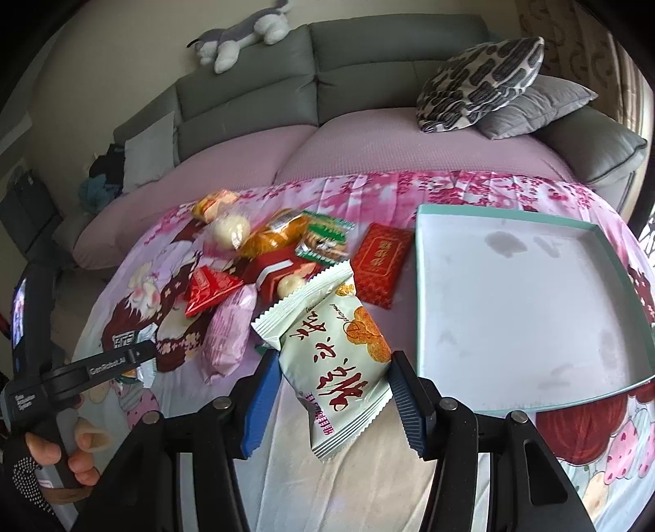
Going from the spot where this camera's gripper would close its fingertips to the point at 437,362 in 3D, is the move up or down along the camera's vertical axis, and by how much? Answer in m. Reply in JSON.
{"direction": "down", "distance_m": 0.023}

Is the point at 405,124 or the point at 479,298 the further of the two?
the point at 405,124

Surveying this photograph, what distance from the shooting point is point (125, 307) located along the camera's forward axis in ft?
1.046

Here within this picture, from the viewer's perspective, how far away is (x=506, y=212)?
24.6 cm

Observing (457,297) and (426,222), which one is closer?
(457,297)

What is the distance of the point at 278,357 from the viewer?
0.112 metres

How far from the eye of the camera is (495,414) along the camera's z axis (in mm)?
146

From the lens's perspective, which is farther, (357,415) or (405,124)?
(405,124)

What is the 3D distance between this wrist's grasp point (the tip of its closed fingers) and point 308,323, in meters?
0.025

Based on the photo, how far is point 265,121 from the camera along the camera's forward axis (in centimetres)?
85.9

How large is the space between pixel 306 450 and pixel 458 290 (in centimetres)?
19.8

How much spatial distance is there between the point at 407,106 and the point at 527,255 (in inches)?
31.36

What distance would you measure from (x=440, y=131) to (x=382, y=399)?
0.583m

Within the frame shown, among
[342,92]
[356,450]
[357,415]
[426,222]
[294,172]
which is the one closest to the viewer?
[357,415]

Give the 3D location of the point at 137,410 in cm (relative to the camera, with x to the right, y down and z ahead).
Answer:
(-23.1, 14.4, 20.6)

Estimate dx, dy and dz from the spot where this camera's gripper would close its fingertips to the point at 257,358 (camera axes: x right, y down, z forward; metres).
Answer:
(-0.073, 0.030, 0.100)

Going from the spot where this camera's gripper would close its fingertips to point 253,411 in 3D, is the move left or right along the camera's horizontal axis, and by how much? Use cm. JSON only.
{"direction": "left", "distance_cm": 2.7}

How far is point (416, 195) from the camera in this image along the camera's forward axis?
1.112ft

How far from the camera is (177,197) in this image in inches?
24.76

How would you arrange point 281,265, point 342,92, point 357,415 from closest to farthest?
point 357,415
point 281,265
point 342,92

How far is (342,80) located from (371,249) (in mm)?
888

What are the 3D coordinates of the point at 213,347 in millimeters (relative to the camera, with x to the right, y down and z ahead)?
(-104, 51, 199)

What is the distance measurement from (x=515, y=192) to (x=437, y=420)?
1.336ft

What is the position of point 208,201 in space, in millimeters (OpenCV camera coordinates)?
(-226, -159, 401)

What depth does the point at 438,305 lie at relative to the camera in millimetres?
219

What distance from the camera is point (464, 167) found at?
38.0cm
